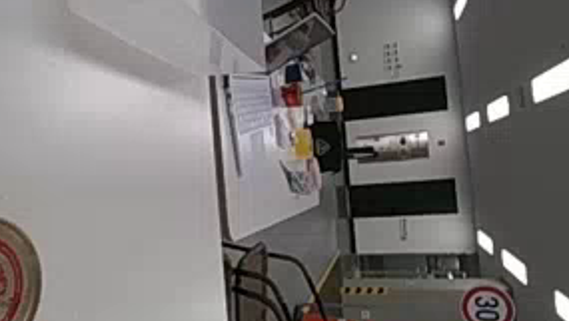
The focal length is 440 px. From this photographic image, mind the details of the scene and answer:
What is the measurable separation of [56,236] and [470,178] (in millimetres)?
7218

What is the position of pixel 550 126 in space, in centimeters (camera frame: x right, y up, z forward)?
(262.7, 34.0, 460.6)

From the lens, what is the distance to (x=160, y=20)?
1.152 feet

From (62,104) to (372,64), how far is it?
7268mm

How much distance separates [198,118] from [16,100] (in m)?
0.293

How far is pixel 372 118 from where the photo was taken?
719.3cm

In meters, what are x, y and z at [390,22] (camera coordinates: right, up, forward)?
(1.685, 2.232, 7.207)

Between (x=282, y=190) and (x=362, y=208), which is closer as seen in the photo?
(x=282, y=190)

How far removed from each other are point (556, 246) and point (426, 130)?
9.028 feet

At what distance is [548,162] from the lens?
471.9 centimetres

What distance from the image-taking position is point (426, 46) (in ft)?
23.216

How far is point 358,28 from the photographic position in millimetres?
7334

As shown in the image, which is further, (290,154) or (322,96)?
(322,96)

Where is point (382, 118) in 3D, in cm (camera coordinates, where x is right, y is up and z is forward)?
(154.1, 67.3, 716.1)

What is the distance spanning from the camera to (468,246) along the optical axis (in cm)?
682.8

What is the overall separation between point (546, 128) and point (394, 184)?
2.668m

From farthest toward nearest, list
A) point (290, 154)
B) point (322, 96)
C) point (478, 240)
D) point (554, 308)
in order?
point (478, 240) → point (554, 308) → point (322, 96) → point (290, 154)

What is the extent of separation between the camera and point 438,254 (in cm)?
693.5

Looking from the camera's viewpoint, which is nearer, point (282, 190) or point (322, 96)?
point (282, 190)

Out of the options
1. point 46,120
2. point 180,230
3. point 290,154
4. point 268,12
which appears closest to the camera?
point 46,120

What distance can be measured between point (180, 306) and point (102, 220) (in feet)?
0.539

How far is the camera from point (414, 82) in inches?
278.03

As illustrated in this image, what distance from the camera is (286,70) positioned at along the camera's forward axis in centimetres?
156.1
